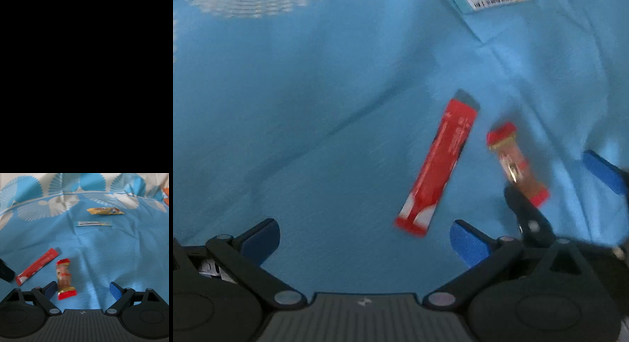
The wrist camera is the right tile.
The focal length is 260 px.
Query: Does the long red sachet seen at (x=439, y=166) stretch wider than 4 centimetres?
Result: No.
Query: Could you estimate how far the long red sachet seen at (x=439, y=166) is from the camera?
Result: 19 centimetres.
